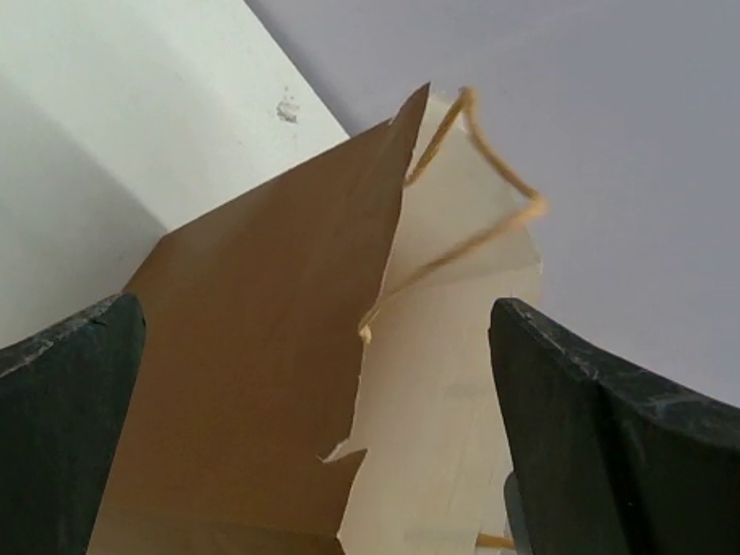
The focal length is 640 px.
Question: Work out how far the gripper fingertips are from the tall brown kraft paper bag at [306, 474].
1: 15cm
2: 27cm
3: 9cm
Answer: 3

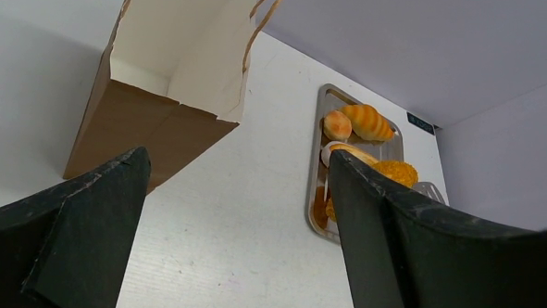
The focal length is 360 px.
Question: Work out how far the gripper fingertips are from the brown bag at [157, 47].
1: 43cm
2: 14cm
3: 24cm
4: 8cm
Answer: 1

